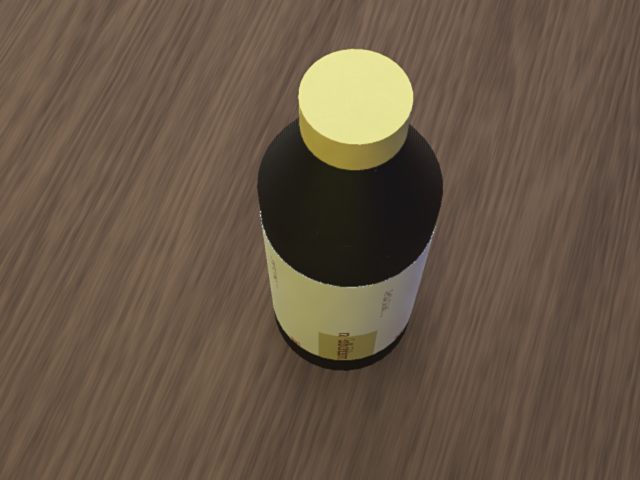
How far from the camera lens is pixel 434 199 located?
0.256 m

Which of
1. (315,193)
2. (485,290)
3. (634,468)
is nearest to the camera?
(315,193)

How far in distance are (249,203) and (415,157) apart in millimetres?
149

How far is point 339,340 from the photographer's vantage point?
1.024ft

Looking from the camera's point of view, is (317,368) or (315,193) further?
(317,368)

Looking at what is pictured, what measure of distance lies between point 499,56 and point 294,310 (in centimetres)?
18.9

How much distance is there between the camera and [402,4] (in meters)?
0.430

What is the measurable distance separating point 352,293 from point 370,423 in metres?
0.090

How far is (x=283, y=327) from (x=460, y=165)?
0.386ft

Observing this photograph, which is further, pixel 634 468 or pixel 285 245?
pixel 634 468

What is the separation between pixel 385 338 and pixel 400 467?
2.06 inches

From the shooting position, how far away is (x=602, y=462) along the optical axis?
33.2 cm

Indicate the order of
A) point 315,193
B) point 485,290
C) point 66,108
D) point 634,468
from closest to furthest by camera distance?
point 315,193 < point 634,468 < point 485,290 < point 66,108

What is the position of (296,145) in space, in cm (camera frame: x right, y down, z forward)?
(-0.7, -2.7, 24.1)

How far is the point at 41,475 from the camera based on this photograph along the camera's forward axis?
330mm

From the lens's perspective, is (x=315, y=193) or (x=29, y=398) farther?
(x=29, y=398)

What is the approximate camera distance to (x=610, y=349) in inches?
13.84

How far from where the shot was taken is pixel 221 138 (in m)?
0.396

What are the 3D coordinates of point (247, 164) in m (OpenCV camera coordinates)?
(-0.033, -0.035, 0.390)

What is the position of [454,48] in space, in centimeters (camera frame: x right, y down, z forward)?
(6.7, -9.5, 41.8)

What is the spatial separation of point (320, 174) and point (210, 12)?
0.731 ft

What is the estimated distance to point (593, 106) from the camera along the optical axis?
0.403m

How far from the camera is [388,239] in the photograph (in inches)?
9.74
